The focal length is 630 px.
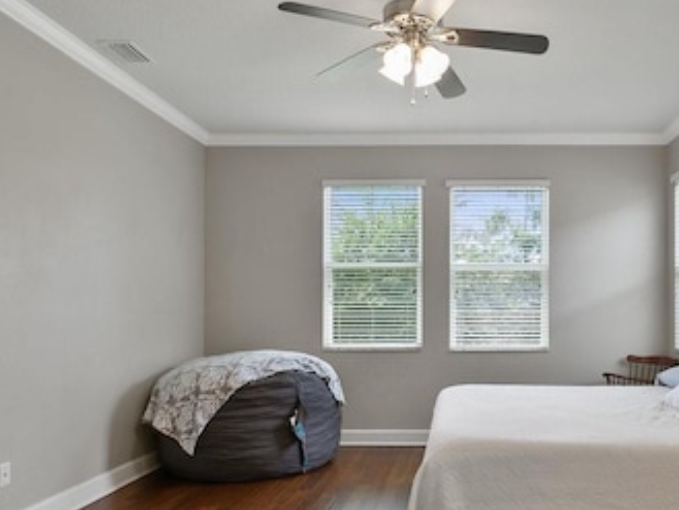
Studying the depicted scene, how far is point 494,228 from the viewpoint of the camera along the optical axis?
17.6ft

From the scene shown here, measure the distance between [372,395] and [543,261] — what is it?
1.86 meters

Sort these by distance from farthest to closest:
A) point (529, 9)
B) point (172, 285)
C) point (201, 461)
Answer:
point (172, 285), point (201, 461), point (529, 9)

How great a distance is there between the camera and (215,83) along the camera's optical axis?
452cm

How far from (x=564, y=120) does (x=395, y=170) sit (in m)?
1.47

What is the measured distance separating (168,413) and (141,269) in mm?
1030

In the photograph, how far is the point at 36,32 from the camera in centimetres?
373

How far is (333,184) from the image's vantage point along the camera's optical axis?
5.61m

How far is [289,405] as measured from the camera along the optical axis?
441 centimetres

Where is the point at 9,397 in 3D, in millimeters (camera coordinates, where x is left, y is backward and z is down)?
(1599, -3385, 720)

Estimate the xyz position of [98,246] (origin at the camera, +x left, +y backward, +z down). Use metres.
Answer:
(1.45, -4.21, -0.03)

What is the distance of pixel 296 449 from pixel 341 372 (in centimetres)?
112

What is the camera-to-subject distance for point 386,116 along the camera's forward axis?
5.00m

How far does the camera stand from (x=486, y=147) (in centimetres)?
538

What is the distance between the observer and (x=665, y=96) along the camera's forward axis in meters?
4.22

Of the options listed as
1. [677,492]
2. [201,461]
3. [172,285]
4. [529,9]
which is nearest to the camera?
[677,492]

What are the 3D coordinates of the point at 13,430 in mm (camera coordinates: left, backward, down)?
(1595, -3398, 891)

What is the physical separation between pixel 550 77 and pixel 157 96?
273 centimetres

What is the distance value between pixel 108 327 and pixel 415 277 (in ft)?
7.96

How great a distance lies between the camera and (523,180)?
17.3 feet

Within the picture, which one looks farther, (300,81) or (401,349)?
(401,349)

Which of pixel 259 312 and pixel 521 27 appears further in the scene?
pixel 259 312

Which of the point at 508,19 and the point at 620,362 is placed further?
the point at 620,362
